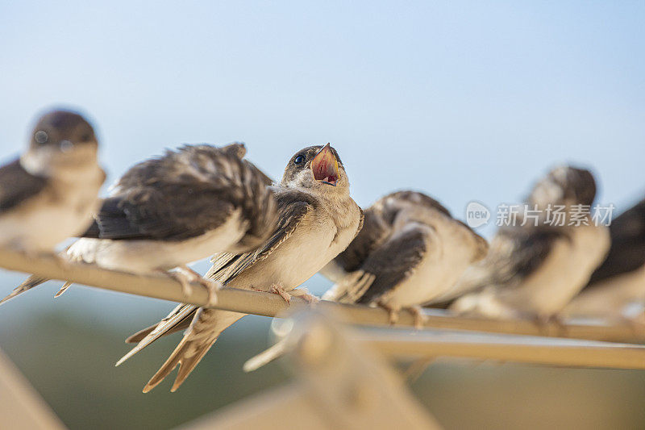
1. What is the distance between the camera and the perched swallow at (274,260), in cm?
approx. 39.8 centimeters
